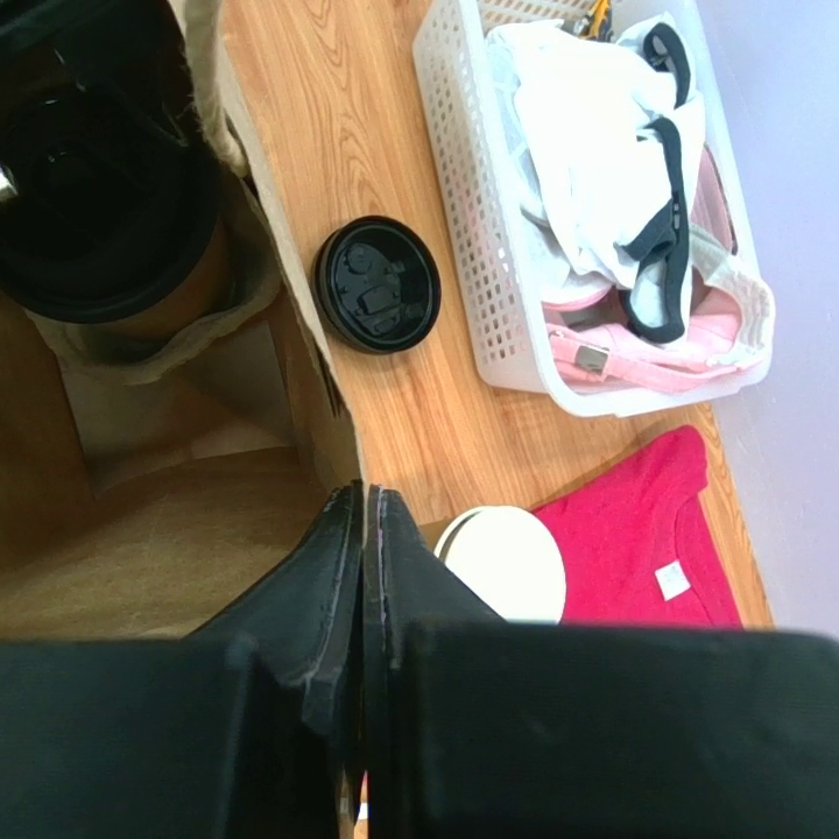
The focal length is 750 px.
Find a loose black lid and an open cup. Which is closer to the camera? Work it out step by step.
Loose black lid: at (378, 286), depth ≈ 50.6 cm
Open cup: at (501, 559), depth ≈ 41.7 cm
Depths: 41.7 < 50.6
Answer: open cup
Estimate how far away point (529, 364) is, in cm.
49.3
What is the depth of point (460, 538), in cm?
40.6
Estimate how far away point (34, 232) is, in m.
0.240
